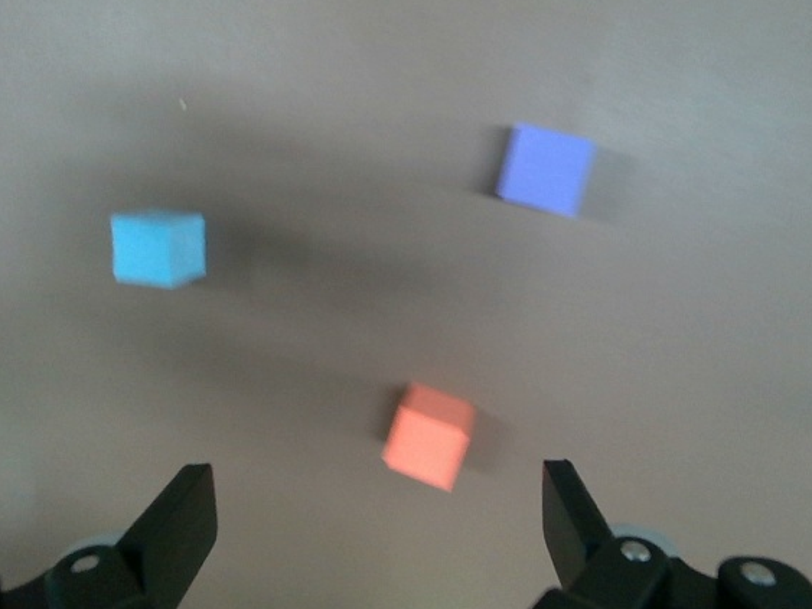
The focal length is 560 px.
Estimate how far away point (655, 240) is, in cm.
48.5
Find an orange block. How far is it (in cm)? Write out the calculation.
Location: (433, 422)
Endpoints: (415, 478), (444, 393)
Size in pixels = √((444 - 415)² + (478 - 393)²) = 90 px
Physical size ≈ 8.3 cm
Distance from the camera = focal length × physical size / size in pixels = 560 × 8.3 / 90 = 51.6 cm
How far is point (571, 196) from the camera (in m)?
0.436
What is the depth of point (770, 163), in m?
0.454
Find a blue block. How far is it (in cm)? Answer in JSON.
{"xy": [157, 244], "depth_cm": 51.2}
